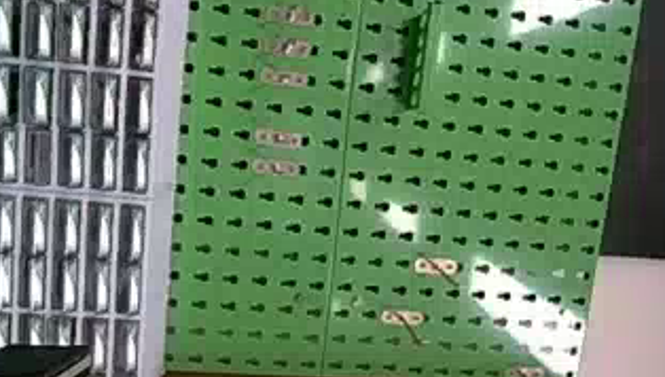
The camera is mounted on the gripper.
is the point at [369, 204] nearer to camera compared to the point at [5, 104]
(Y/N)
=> N
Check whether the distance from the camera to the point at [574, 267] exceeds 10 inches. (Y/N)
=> Y
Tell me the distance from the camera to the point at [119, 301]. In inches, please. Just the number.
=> 26.3
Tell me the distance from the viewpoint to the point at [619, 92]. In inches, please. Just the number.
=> 31.7
